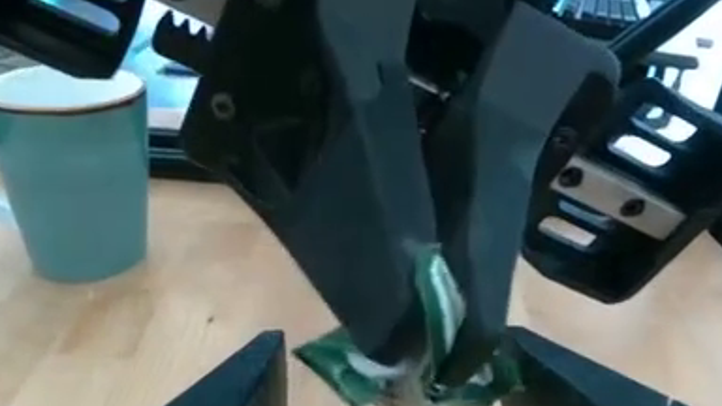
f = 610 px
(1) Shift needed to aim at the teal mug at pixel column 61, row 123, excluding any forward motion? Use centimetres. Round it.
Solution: The lateral and vertical move bringing the gripper in line with the teal mug is 16cm to the left and 0cm up.
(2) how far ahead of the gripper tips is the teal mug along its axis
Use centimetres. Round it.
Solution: For the fingertips to be even with the teal mug, the arm must advance 24cm.
